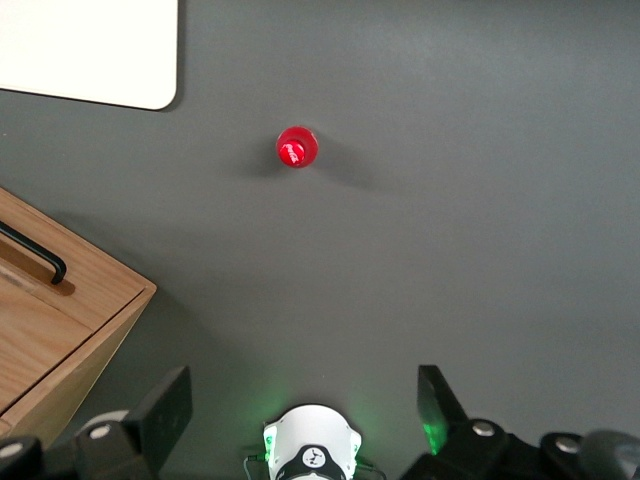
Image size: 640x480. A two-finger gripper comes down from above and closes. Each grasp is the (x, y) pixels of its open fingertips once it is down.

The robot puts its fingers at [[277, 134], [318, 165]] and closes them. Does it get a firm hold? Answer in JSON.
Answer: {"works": true}

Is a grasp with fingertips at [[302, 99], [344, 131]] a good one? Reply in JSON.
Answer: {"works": false, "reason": "misses"}

